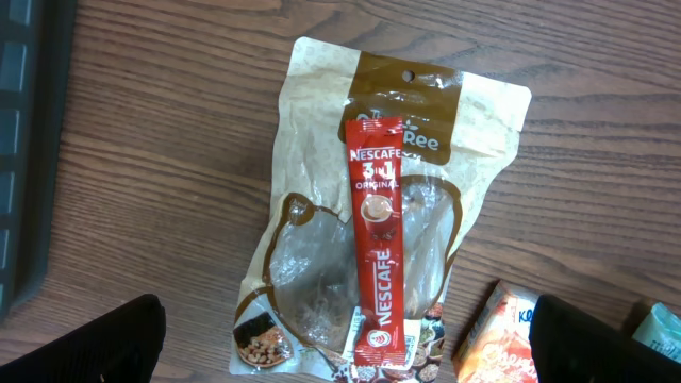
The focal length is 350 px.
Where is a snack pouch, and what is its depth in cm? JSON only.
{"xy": [299, 318], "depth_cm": 22.7}
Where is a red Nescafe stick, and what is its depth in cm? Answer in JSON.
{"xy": [372, 134], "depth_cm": 20.1}
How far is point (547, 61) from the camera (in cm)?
22.2
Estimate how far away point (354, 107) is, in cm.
20.9
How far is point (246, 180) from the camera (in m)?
0.24
